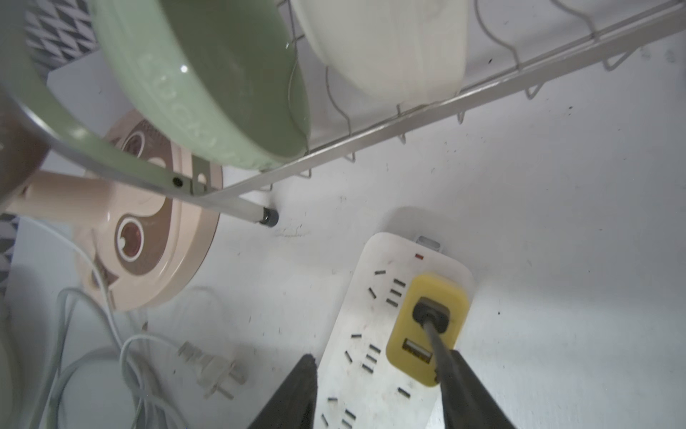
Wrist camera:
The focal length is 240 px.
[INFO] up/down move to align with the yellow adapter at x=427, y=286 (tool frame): 0.4 centimetres up
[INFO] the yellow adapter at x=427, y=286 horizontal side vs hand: Right
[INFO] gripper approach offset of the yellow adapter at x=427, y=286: 3.5 centimetres
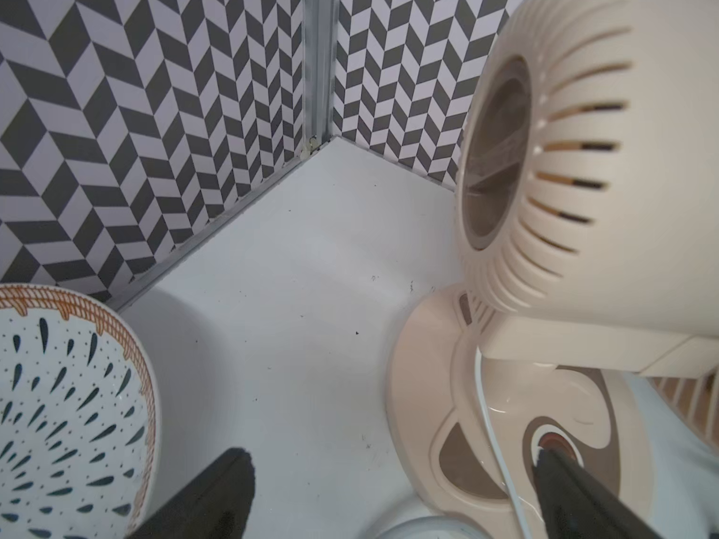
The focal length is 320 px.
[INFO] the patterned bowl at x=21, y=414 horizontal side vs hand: Left
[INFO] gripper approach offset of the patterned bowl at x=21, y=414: 7.6 centimetres
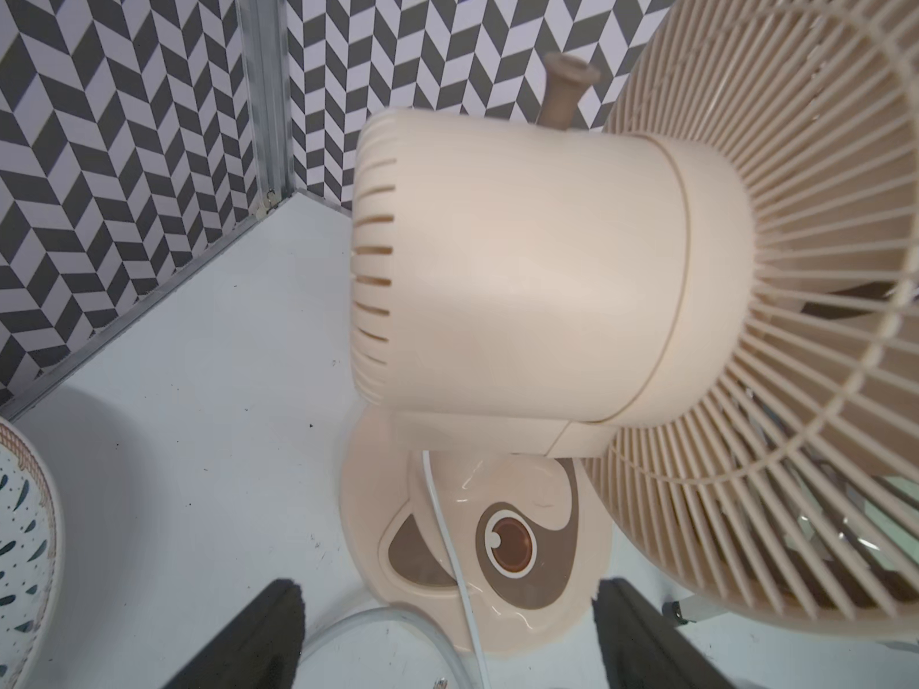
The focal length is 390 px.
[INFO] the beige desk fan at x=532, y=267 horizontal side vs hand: Right
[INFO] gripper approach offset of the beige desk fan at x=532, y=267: 4.2 centimetres
